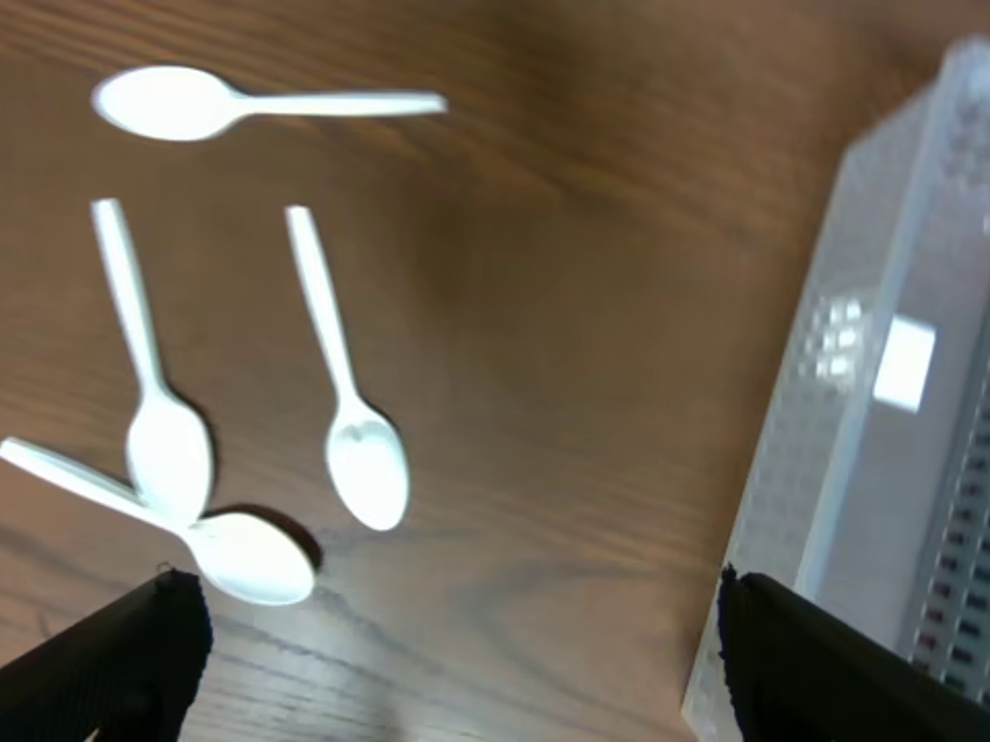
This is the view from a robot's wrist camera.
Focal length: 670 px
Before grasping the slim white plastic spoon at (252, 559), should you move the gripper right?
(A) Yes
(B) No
B

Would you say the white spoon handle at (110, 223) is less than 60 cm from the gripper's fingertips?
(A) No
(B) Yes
B

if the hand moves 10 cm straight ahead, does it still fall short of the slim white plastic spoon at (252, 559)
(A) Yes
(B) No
A

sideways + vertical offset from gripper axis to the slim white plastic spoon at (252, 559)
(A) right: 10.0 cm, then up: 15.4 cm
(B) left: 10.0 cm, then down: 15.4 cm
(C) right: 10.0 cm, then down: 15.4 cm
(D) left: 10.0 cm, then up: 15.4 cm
B

